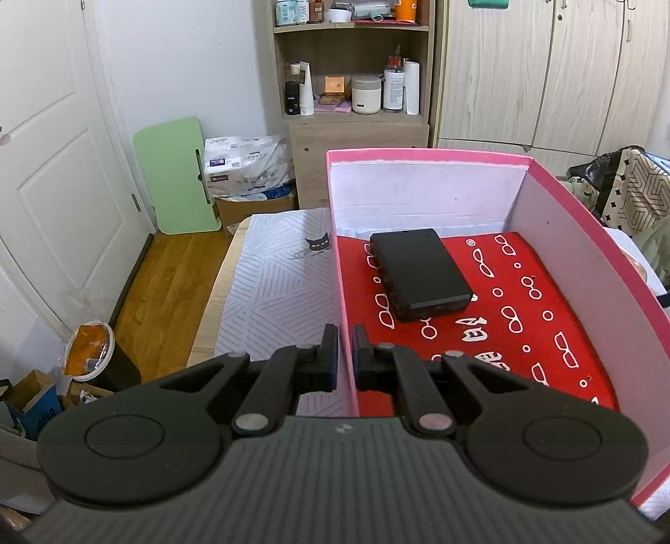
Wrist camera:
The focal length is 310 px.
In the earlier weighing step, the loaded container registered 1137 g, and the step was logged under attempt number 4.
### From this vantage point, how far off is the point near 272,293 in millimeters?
That's 277 millimeters.

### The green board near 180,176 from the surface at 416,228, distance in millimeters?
About 1325 millimeters.

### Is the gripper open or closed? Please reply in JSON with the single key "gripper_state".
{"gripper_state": "nearly closed, with a narrow gap between the fingers"}

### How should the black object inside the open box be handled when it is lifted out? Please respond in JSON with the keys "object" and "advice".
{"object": "black rectangular object", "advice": "Grasp it firmly but gently by opposite sides, and lift it straight up so that it clears the walls of the box."}

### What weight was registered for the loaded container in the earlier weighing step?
1137 g

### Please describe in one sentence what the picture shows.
A dark gripper is positioned in front of an open, pink-edged box holding a black rectangular object on a red patterned surface, in a room with a door, shelves and pale cabinets.

